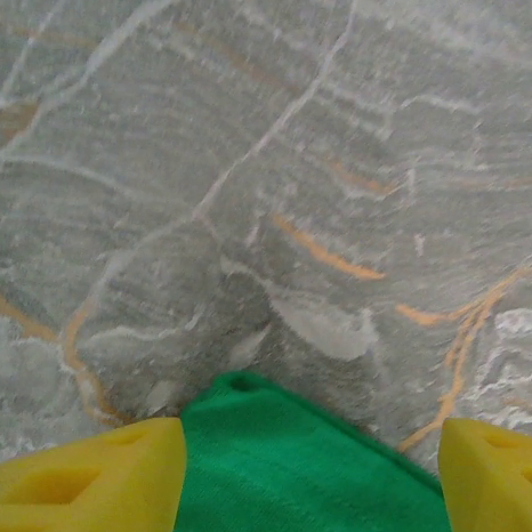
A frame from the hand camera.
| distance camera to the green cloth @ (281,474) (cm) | 11 |
